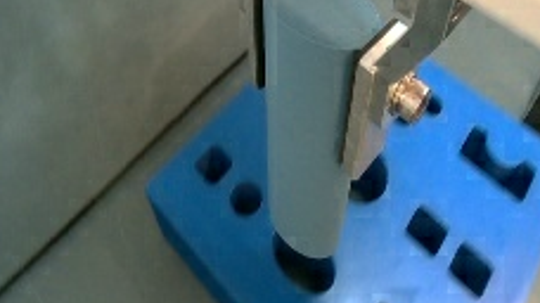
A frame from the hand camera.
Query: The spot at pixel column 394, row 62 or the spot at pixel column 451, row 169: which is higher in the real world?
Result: the spot at pixel column 394, row 62
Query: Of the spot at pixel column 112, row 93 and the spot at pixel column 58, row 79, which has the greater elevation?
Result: the spot at pixel column 58, row 79
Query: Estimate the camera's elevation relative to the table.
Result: 26.8 centimeters
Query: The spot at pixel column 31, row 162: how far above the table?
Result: 4.3 centimeters
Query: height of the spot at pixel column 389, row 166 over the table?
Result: 4.8 centimeters
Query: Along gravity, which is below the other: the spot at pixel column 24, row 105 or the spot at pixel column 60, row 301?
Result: the spot at pixel column 60, row 301
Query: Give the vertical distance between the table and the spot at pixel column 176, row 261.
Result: 0.0 centimeters
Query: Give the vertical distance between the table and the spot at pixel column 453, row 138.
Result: 4.8 centimeters
